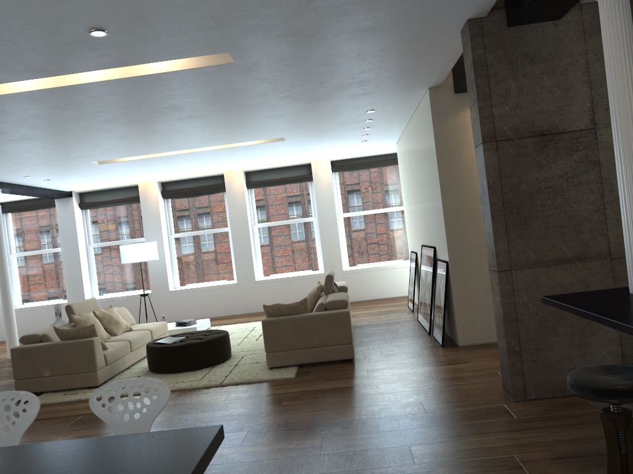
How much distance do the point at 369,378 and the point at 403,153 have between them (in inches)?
192

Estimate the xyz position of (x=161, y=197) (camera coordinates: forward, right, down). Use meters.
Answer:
(11.72, -3.32, -0.85)

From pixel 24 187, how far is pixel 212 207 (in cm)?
361

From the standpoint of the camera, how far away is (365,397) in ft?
15.9

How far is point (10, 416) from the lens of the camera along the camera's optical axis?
285cm

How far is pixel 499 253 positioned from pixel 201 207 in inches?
339

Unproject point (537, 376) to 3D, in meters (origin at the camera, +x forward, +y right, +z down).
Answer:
(4.25, 1.71, 1.08)

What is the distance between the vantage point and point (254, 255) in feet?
38.5

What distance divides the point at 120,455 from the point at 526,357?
10.6ft

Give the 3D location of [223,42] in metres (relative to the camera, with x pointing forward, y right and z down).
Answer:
(4.13, -0.70, -1.46)

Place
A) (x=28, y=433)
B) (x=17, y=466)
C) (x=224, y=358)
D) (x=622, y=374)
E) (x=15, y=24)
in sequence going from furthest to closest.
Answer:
1. (x=224, y=358)
2. (x=28, y=433)
3. (x=15, y=24)
4. (x=622, y=374)
5. (x=17, y=466)

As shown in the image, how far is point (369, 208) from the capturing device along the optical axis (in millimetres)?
11688

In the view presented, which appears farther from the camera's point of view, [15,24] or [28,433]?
[28,433]

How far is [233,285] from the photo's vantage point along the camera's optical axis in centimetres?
1149

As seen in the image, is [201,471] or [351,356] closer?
[201,471]

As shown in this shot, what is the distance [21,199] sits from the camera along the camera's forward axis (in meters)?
11.9

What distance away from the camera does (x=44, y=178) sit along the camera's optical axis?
30.8ft

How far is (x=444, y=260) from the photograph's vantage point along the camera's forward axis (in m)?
6.61

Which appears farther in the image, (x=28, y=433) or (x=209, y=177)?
(x=209, y=177)

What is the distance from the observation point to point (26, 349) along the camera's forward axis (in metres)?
6.34

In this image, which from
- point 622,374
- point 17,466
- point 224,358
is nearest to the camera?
point 17,466

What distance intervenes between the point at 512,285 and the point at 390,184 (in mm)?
7563

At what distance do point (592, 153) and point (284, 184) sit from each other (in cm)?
802
